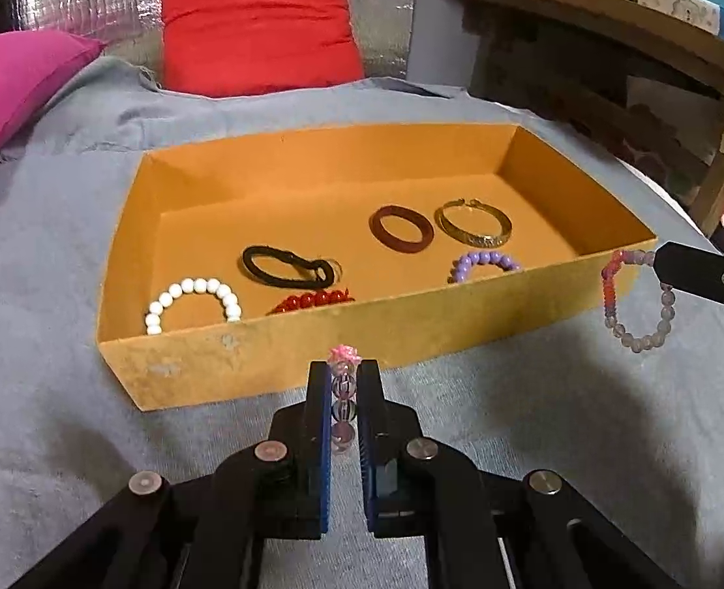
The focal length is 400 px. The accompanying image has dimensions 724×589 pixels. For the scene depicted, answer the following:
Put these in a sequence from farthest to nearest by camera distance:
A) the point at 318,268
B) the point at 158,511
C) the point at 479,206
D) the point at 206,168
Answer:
1. the point at 479,206
2. the point at 206,168
3. the point at 318,268
4. the point at 158,511

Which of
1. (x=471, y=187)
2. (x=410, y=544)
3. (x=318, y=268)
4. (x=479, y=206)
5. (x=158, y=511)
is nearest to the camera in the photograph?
(x=158, y=511)

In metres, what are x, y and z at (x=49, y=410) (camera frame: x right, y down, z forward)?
(-0.185, 0.074, 0.179)

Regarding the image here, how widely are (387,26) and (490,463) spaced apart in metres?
0.982

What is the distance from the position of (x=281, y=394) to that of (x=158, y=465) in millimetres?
78

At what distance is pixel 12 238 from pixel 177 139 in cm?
23.5

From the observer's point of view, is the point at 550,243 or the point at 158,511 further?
the point at 550,243

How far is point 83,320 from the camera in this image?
0.755 feet

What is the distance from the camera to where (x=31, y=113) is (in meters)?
0.335

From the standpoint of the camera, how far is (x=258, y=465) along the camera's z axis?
74 millimetres

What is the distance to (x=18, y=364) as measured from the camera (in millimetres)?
195

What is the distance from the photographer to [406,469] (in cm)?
7.8

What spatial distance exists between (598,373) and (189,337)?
0.798ft

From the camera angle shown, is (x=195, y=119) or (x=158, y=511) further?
(x=195, y=119)

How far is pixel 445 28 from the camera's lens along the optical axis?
2.917 ft

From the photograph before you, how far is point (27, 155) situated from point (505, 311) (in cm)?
55.3

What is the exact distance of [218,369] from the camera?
18.0 centimetres

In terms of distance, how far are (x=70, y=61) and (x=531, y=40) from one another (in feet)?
3.630

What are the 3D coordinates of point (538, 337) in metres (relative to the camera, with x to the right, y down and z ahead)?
(0.118, 0.030, 0.249)

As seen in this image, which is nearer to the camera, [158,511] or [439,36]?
[158,511]

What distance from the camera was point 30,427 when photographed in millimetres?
168

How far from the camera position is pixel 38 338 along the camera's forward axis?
212mm

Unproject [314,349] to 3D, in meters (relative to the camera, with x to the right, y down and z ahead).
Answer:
(-0.023, 0.027, 0.191)
